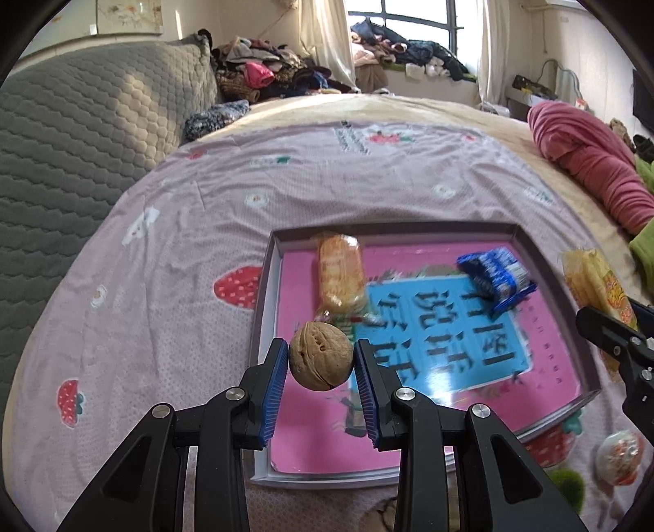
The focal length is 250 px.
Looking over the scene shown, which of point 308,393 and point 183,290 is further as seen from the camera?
point 183,290

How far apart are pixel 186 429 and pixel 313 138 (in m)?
0.573

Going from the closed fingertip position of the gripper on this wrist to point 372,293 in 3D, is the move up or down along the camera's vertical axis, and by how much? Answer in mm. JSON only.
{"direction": "up", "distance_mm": 23}

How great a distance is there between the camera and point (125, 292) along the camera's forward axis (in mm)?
249

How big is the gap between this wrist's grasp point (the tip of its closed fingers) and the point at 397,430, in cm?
6.9

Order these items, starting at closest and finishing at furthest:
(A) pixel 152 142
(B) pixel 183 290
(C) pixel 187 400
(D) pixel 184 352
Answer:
(C) pixel 187 400 < (D) pixel 184 352 < (B) pixel 183 290 < (A) pixel 152 142

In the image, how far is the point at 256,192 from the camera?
1.157ft

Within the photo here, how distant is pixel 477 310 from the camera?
207 mm

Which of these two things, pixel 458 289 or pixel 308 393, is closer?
pixel 308 393

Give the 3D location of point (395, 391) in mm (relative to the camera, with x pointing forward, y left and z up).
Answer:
(79, -25, -38)

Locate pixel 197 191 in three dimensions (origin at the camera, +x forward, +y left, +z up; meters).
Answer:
(0.388, 0.222, 0.157)

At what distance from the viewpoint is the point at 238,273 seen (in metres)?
0.261

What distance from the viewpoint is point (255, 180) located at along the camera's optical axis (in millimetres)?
380

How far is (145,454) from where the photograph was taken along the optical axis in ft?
0.156

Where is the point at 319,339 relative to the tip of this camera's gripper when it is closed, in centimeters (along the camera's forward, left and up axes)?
(-1.6, 0.1, 0.7)

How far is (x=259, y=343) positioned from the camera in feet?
0.603

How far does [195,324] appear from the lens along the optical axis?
220mm

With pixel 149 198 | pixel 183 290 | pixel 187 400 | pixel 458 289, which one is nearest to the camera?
pixel 187 400

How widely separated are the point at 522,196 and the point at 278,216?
419 mm

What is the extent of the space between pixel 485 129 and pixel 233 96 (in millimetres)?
1315

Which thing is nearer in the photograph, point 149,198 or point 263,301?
point 263,301

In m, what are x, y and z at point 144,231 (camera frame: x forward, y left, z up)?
(0.329, 0.290, 0.080)

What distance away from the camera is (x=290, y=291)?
236mm

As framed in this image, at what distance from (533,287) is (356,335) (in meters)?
0.197

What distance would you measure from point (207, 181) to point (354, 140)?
318 millimetres

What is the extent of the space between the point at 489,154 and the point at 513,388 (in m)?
0.539

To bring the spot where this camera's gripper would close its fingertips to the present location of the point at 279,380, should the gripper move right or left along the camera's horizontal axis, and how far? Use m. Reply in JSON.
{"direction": "left", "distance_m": 0.018}
